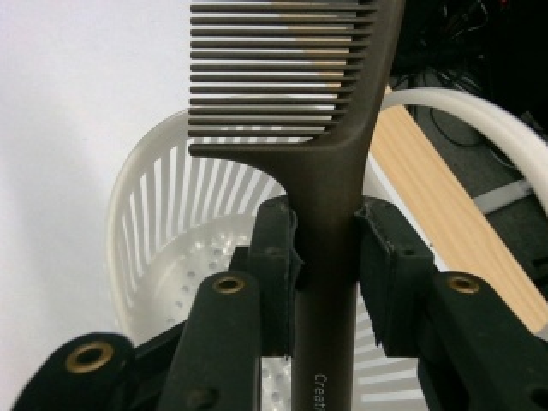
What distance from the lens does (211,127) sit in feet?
0.28

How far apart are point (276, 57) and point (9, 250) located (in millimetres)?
161

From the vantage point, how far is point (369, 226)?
8.1 centimetres

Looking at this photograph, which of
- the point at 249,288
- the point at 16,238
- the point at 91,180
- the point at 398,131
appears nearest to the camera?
the point at 249,288

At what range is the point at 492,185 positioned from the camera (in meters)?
1.33

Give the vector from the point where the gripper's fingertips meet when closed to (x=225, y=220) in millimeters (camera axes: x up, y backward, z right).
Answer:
(-1, -84, -40)

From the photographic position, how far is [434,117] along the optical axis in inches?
56.13

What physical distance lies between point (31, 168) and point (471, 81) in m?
1.79

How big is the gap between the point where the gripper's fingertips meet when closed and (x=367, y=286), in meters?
0.03

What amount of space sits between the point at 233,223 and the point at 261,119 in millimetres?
123

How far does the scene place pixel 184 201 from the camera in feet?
0.55

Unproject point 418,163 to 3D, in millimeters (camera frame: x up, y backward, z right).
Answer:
(36, -309, 123)

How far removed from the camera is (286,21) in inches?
2.93

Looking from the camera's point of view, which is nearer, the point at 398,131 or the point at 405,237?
the point at 405,237

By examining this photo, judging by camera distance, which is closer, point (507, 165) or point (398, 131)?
point (398, 131)

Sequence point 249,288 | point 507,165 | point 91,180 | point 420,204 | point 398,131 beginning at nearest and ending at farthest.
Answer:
point 249,288, point 91,180, point 420,204, point 398,131, point 507,165

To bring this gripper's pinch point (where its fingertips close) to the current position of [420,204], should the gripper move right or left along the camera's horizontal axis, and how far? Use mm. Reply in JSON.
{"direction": "right", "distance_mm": 98}

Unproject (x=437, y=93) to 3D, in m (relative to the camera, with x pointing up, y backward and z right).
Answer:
(0.032, -0.104, 0.047)

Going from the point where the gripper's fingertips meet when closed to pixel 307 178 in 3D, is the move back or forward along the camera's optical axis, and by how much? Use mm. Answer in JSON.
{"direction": "back", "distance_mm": 32}

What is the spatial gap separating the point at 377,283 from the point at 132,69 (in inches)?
9.04

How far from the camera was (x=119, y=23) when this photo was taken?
0.862 feet

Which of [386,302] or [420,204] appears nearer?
[386,302]

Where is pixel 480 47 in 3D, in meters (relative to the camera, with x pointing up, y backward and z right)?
(0.679, -1.537, 0.884)

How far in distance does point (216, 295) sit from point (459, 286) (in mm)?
44

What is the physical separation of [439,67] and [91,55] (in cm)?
166.2

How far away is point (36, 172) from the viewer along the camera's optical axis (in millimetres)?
194

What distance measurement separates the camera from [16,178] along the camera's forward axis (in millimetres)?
189
